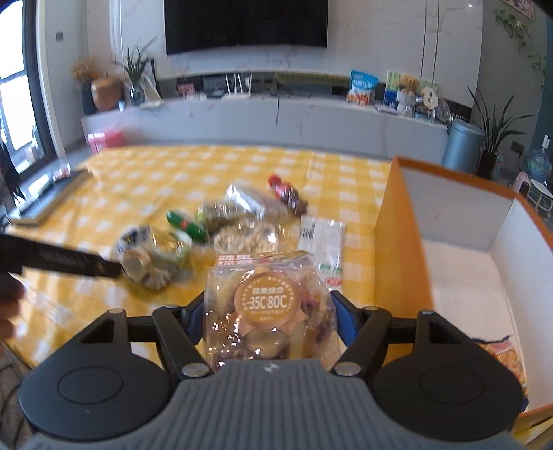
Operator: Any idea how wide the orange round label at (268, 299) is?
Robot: Around 2.9 centimeters, I'd say.
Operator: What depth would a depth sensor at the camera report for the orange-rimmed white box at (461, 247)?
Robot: Somewhere near 31.4 centimeters.
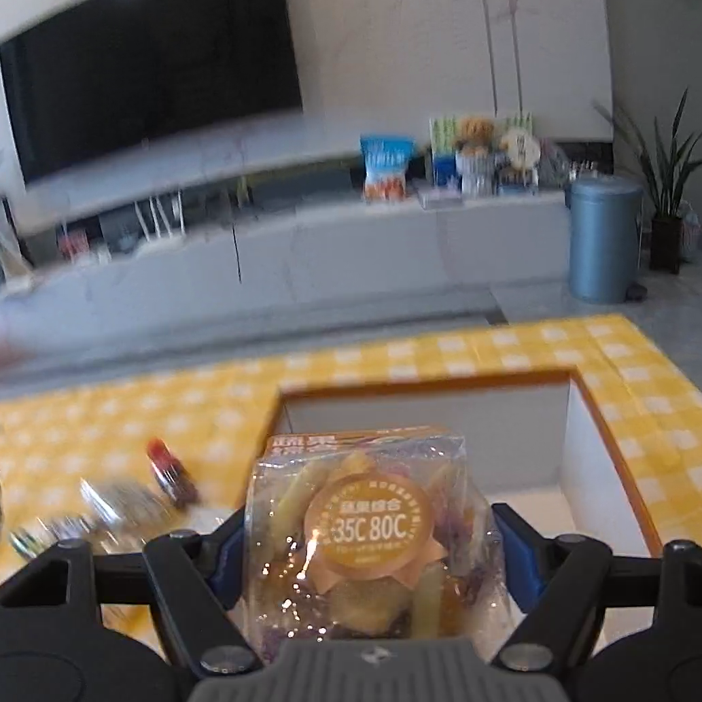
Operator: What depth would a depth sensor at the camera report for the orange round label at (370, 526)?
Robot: Somewhere near 11.1 centimeters.
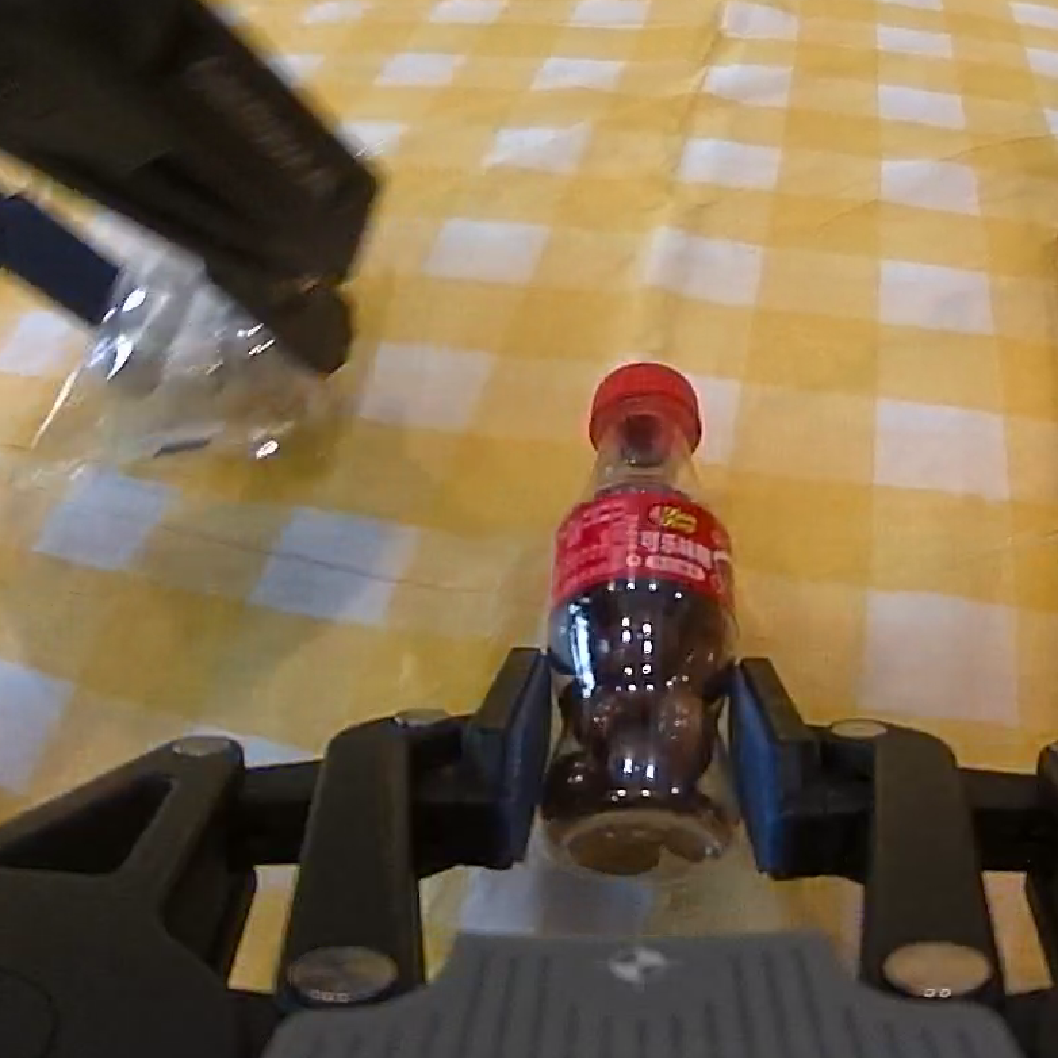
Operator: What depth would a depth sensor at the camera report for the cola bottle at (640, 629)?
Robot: Somewhere near 12.5 centimeters.
